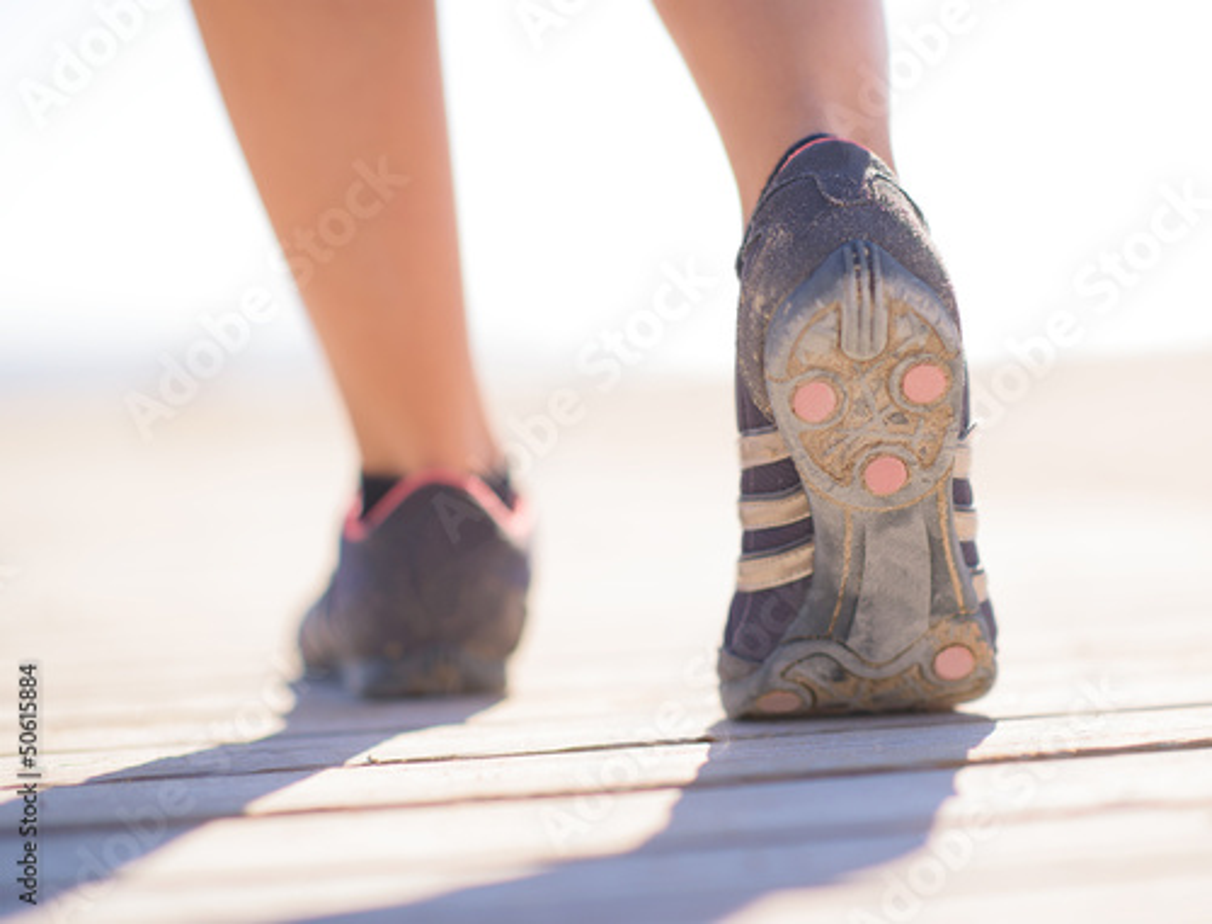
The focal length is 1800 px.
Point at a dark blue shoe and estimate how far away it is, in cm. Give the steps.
Position in the image: (852, 454)
Edges: (832, 139), (861, 706)
Size in the image = √((861 − 832)² + (706 − 139)²) = 568 px
Real size ≈ 20.0 cm
Distance from the camera = focal length × real size ÷ size in the image = 1800 × 20.0 ÷ 568 = 63.4 cm
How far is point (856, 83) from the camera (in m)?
0.665
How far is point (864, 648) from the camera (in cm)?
65.2
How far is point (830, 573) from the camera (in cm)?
64.8
